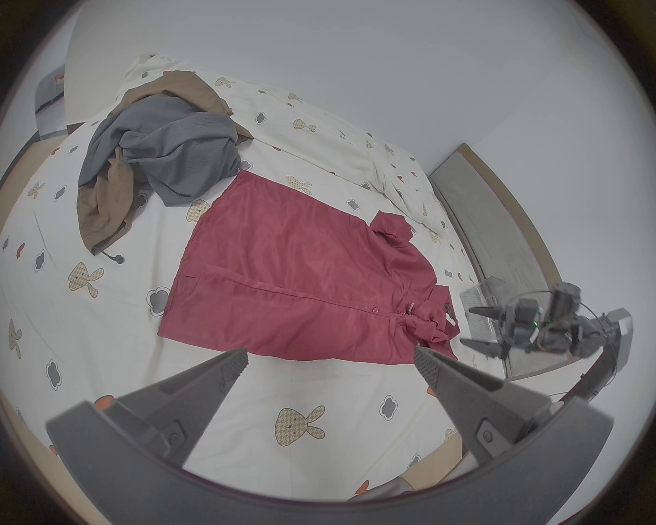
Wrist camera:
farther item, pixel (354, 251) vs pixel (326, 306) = pixel (354, 251)
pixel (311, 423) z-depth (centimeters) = 21.0
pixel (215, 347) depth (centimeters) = 20.1
